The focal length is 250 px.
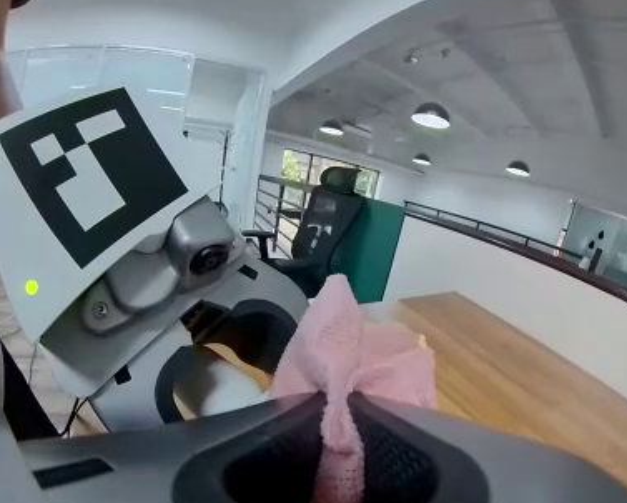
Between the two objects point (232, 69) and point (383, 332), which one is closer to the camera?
point (383, 332)

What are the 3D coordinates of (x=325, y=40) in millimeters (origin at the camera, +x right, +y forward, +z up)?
(56, 1957, 1940)

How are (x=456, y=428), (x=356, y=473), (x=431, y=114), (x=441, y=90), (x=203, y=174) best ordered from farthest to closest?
(x=441, y=90)
(x=431, y=114)
(x=203, y=174)
(x=356, y=473)
(x=456, y=428)

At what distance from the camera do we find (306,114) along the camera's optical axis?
5.197 meters

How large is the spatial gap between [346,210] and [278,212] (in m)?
1.654

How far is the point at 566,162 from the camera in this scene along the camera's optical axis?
11.725 ft

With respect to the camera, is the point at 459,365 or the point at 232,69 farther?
the point at 232,69

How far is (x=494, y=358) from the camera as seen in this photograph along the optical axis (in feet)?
1.499

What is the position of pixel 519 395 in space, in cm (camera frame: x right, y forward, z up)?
(39.5, 34.4, -27.9)

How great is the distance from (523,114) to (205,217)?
6079 mm

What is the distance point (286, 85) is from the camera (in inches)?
110.95

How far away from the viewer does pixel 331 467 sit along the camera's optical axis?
0.277ft

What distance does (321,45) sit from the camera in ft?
6.602

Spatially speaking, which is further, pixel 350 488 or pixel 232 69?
pixel 232 69

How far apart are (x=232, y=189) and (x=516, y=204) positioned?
5941 millimetres

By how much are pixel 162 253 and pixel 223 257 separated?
2.6 centimetres

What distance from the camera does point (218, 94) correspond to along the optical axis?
3.631 metres

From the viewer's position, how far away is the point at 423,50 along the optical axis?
2925mm

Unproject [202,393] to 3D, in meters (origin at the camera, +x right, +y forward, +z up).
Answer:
(-0.064, 0.123, -0.077)

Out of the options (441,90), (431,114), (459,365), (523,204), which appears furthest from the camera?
(523,204)

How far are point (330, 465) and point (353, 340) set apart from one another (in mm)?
57

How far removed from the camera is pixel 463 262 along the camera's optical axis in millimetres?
818

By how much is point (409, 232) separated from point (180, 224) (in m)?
1.084
